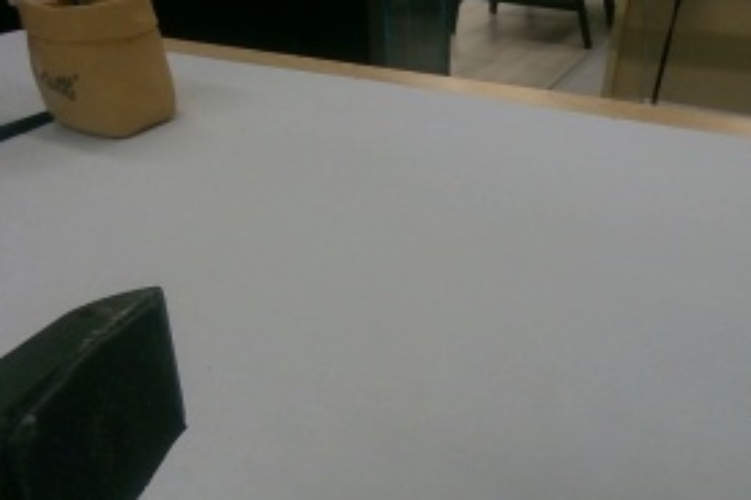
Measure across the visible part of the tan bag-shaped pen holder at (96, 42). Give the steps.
Real span ≈ 7.7 cm
Edge pixels: (37, 77), (162, 49)
Span in the image = √((162 - 37)² + (77 - 49)²) = 128 px
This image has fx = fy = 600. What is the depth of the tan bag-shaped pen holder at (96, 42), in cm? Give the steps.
Distance from the camera = focal length × real span / span in the image = 600 × 7.7 / 128 = 36.1 cm
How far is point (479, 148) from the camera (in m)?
0.363
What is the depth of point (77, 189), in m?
0.322
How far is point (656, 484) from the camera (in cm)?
17.2
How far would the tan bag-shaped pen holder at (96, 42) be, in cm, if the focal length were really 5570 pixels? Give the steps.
Distance from the camera = focal length × real span / span in the image = 5570 × 7.7 / 128 = 335.1 cm
